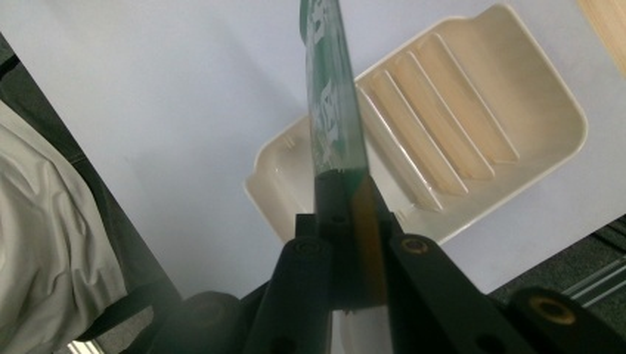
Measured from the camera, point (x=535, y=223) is 33.4 cm away.
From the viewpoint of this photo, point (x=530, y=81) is 25.7 cm away.
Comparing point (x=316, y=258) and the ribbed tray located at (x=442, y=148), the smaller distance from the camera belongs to point (x=316, y=258).
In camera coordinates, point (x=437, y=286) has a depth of 6.0 cm.
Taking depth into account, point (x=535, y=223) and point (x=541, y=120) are 12.4 cm apart.
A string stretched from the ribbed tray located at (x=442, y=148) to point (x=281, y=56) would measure 18.6 cm.
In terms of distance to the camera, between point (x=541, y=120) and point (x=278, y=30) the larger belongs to point (x=278, y=30).
